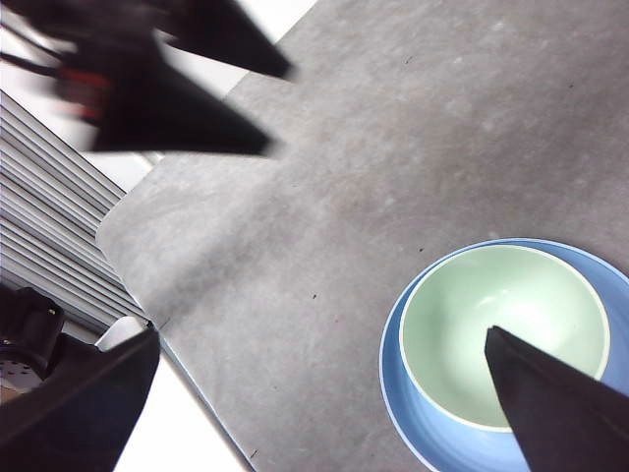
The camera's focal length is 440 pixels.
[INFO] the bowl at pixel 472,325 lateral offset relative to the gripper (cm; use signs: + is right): 12.4
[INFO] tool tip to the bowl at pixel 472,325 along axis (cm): 21.2
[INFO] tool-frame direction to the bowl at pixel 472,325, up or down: down
